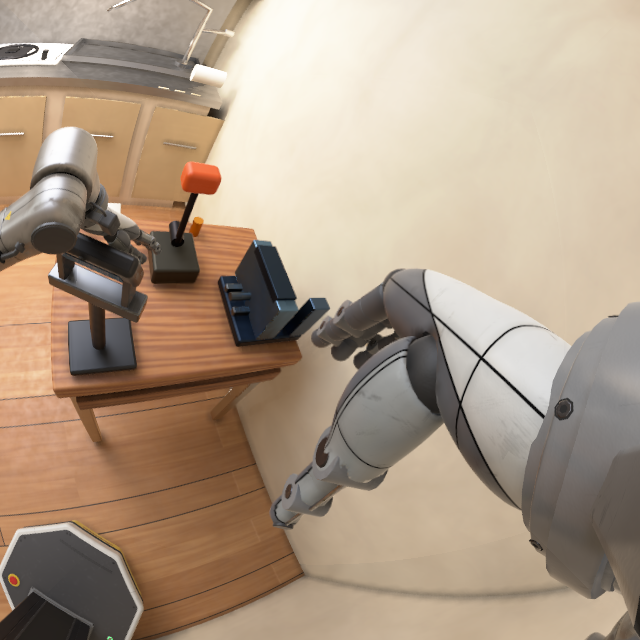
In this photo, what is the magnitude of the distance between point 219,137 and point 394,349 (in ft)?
6.705

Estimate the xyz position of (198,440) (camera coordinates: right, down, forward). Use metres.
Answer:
(-0.593, 0.588, 1.364)

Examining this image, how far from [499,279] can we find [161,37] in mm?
2600

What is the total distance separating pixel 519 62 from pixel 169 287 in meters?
1.096

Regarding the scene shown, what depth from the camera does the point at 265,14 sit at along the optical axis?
1250mm

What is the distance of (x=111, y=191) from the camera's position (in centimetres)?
164.1

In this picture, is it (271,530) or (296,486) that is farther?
(271,530)

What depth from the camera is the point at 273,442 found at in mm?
1311

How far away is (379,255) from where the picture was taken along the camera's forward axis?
32.40 inches

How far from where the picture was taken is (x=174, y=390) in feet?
2.467

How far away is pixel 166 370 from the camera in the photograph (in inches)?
27.40

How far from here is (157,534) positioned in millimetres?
1002

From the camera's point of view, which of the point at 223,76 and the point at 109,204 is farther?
the point at 223,76

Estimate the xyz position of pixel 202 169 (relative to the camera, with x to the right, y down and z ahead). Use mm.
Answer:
(-268, -344, 620)

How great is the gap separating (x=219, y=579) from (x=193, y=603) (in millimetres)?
180

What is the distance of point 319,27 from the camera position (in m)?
0.918

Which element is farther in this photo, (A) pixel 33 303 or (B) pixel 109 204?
(A) pixel 33 303

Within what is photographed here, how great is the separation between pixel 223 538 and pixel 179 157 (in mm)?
2189

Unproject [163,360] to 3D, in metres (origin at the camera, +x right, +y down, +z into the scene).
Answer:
(-0.389, 0.101, 0.704)

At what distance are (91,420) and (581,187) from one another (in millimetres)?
1461

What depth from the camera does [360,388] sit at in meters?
0.092

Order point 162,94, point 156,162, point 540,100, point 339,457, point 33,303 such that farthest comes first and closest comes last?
point 156,162, point 162,94, point 33,303, point 540,100, point 339,457

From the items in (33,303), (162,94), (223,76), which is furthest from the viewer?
(223,76)
